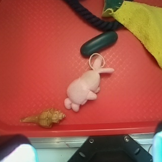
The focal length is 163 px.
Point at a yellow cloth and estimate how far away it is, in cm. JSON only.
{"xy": [158, 40], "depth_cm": 30.9}
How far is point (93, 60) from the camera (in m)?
0.321
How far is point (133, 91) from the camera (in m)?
0.314
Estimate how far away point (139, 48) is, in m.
0.323
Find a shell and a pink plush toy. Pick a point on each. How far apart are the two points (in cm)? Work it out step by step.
Shell: at (46, 118), depth ≈ 28.8 cm
Pink plush toy: at (85, 86), depth ≈ 29.4 cm
Gap in the image plane ≈ 9.0 cm
Depth gap = 29.4 - 28.8 = 0.6 cm
Straight-line distance = sqrt(gap in the image plane^2 + depth gap^2) = sqrt(9.0^2 + 0.6^2) = 9.0 cm
